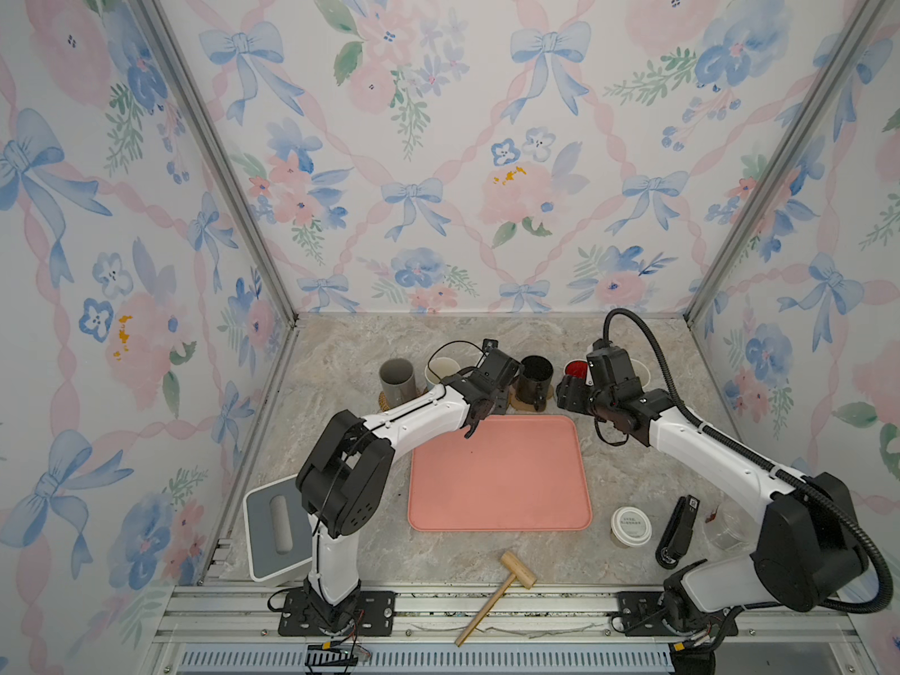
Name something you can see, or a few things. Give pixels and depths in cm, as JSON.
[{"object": "black stapler", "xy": [674, 544], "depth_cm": 79.5}, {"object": "white round lidded jar", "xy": [631, 526], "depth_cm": 79.2}, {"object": "wooden mallet", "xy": [522, 576], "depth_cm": 78.0}]
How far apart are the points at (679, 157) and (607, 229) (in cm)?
21.3
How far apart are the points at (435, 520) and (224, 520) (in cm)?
45.8
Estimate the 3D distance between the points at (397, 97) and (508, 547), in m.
0.918
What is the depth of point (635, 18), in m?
0.738
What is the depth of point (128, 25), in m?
0.681
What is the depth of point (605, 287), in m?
1.199
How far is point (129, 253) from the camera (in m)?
0.662
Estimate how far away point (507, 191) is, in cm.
98.0
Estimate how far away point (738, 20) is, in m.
0.733
